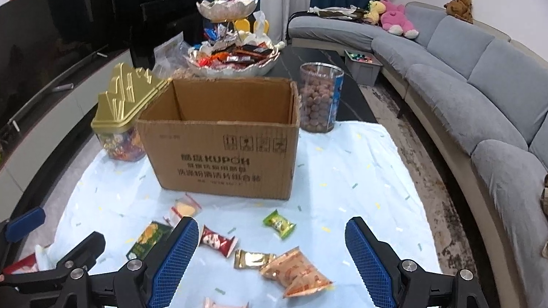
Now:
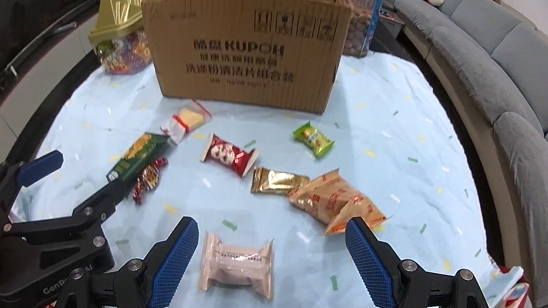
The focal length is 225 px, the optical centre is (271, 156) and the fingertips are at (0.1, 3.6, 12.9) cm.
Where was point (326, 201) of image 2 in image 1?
[283, 274]
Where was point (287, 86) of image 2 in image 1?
[256, 184]
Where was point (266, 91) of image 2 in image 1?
[241, 188]
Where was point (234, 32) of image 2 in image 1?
[210, 150]
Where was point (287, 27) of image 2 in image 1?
[249, 146]
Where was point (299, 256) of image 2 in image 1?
out of view
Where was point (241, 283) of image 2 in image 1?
out of view
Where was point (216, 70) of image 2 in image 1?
[201, 174]
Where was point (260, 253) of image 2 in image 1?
out of view
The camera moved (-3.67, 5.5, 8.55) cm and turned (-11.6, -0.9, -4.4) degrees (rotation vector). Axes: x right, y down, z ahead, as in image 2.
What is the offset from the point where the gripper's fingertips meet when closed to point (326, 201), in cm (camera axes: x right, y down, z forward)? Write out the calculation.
In image 1: (283, 274)
Lens distortion: large, but it has little effect on this depth
Without the rotation = (283, 274) rotated by (11.6, 0.9, 4.4) degrees = (279, 222)
Disparity in x = 279 - 326 = -47 px
Pixels from centre = 279 - 271 = 8 px
Depth = (focal length * move right - pixels from centre * move ahead) / disparity = (225 * (-3.67) - 8 * 8.55) / (-47) = (-825.75 - 68.4) / (-47) = -894.15 / (-47) = 19.0 cm
Right of the camera = (x - centre x) * depth / focal length = (326 - 271) * 19.0 / 225 = 4.6 cm
Down from the camera = (y - centre y) * depth / focal length = (201 - 156) * 19.0 / 225 = 3.8 cm
From the fingertips = (right, down, depth) - fingertips = (4.6, 3.8, 19.0) - (0.1, 3.6, 12.9) = (4.5, 0.2, 6.1) cm
Between the fingers? no
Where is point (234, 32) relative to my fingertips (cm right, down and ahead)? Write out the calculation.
In image 1: (210, 150)
Lens distortion: too large to triangulate
Depth ≈ 20.7 cm
Right of the camera ≈ -3.9 cm
Down from the camera ≈ -12.9 cm
From the fingertips = (right, down, depth) - fingertips = (-3.9, -12.9, 20.7) - (0.1, 3.6, 12.9) = (-4.0, -16.5, 7.8) cm
Between the fingers? no
